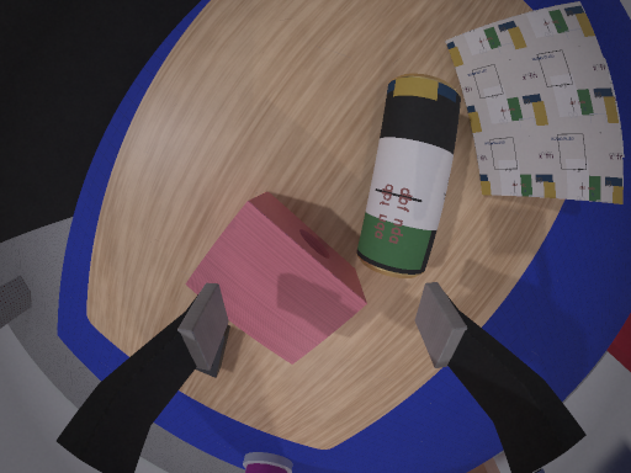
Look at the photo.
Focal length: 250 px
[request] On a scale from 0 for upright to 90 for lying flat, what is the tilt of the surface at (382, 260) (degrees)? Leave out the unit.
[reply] 57
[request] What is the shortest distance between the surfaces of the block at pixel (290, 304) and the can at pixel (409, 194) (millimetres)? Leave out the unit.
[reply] 12
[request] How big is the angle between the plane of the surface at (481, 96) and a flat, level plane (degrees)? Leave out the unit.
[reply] 60
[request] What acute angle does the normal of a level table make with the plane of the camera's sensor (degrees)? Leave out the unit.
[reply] 74
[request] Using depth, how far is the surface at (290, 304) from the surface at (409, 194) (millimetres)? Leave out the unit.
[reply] 101
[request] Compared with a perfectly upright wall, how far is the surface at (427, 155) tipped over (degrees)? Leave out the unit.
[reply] 85
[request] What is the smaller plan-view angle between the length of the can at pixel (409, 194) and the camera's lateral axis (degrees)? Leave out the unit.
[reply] 80
